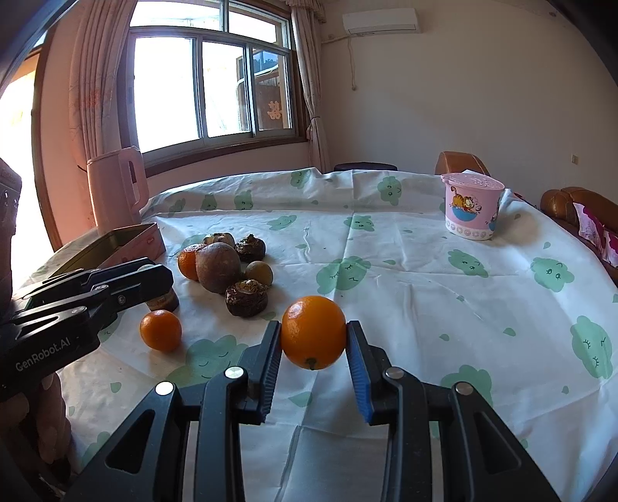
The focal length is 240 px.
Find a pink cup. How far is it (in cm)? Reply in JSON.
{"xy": [473, 195], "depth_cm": 25.5}
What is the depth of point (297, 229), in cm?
34.5
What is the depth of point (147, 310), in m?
0.202
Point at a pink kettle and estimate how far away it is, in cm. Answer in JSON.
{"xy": [116, 208], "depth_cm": 42.4}
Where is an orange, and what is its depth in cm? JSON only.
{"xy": [314, 321], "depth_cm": 10.9}
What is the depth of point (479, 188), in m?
0.245
